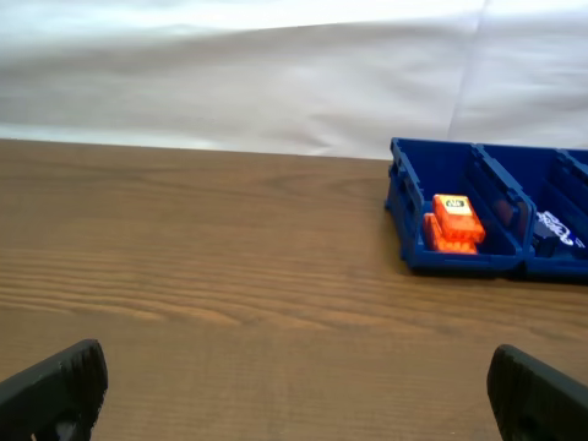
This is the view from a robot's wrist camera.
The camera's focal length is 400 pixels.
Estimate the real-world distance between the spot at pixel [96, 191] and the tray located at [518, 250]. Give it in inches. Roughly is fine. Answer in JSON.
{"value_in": 19}
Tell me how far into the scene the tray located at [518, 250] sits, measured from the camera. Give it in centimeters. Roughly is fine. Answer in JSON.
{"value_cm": 36}
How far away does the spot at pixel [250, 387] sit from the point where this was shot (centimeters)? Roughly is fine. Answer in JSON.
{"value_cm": 28}
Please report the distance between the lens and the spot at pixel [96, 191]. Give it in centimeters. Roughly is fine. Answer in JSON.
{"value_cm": 49}
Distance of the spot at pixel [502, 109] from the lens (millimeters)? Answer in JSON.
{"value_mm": 583}
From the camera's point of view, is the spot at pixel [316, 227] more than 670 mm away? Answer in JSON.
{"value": false}
